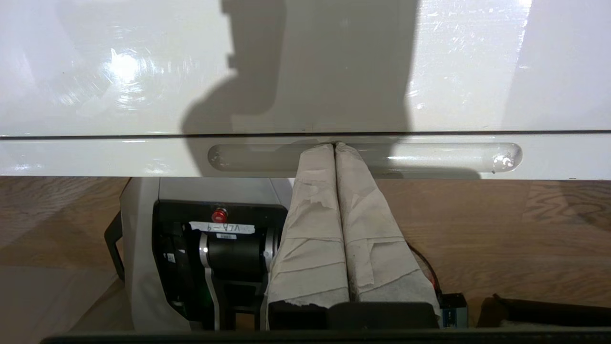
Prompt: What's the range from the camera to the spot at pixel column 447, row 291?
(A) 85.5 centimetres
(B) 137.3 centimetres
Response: (A) 85.5 centimetres

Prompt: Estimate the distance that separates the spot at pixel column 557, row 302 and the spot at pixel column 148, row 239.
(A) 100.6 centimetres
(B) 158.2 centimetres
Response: (A) 100.6 centimetres

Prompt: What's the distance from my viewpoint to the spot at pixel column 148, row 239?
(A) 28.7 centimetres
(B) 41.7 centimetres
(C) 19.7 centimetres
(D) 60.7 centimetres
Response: (D) 60.7 centimetres

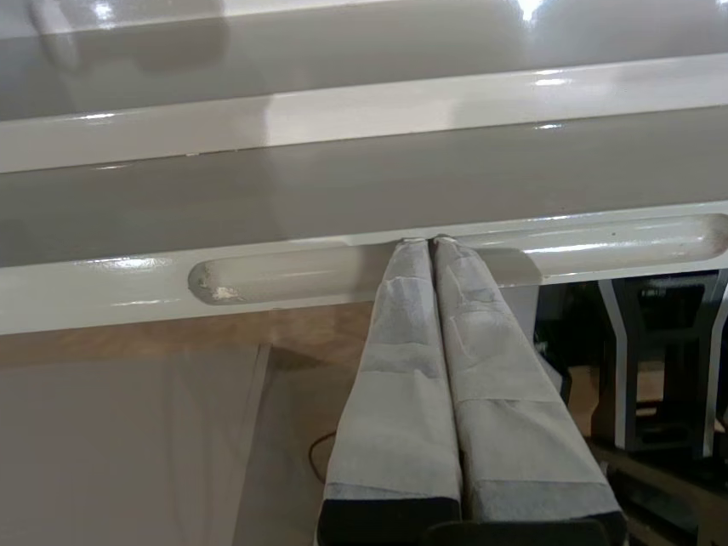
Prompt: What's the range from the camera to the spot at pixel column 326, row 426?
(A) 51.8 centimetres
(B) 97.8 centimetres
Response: (B) 97.8 centimetres

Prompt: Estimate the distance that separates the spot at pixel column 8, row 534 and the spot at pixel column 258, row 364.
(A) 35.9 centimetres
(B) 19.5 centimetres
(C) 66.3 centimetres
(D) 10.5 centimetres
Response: (A) 35.9 centimetres

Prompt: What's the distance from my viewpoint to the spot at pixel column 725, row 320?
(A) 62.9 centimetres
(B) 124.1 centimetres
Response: (A) 62.9 centimetres

